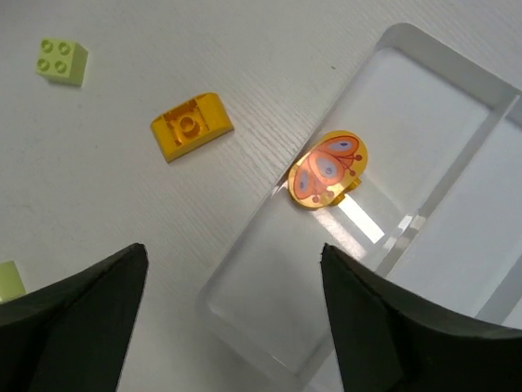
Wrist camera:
<question>Could you tell me how long the translucent orange lego at (197, 121) is in the real world? Round it. Don't use digits.</question>
<answer>Six centimetres.</answer>
<question>Is the width of the translucent orange lego at (197, 121) above 2 centimetres?</question>
<answer>Yes.</answer>
